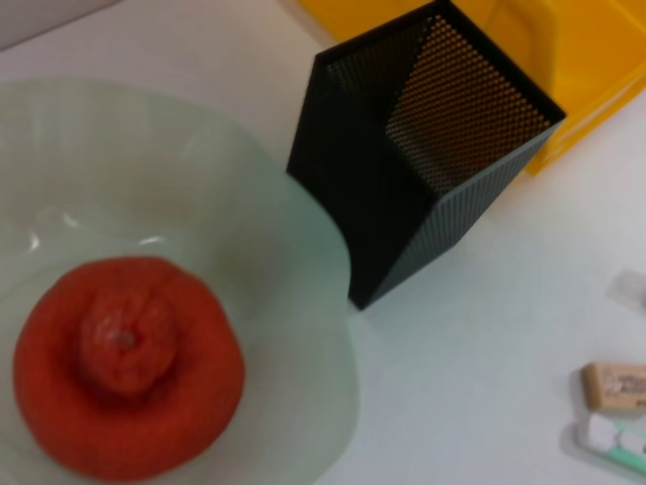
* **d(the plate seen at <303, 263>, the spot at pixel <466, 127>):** 9.7 centimeters
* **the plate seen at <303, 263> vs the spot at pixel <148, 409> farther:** The plate seen at <303, 263>
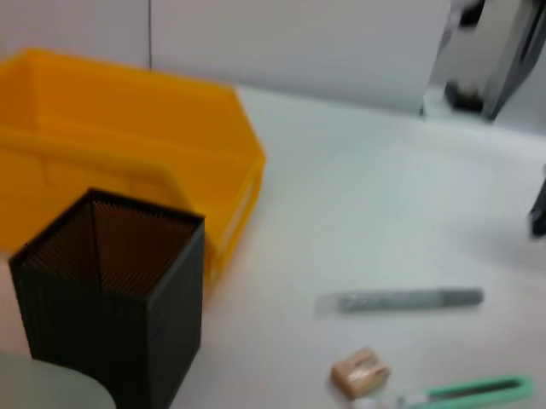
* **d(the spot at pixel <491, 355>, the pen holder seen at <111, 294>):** 27.2 centimeters
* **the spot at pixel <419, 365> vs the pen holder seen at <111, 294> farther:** The spot at pixel <419, 365>
